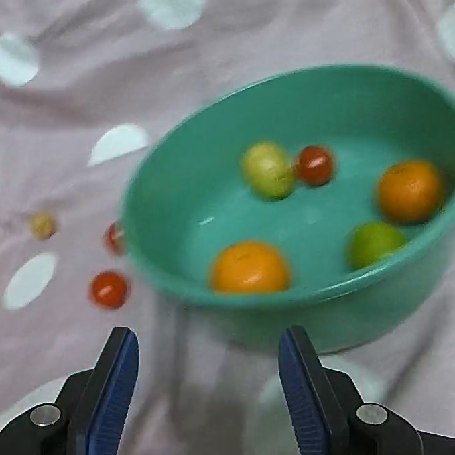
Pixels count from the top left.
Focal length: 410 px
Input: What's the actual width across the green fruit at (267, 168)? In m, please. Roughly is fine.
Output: 0.04 m.
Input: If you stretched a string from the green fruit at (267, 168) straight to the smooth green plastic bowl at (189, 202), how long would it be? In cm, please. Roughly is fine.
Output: 6 cm.
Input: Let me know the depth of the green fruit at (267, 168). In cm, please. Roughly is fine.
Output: 30 cm.
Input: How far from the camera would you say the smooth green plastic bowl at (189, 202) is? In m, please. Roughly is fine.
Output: 0.29 m.
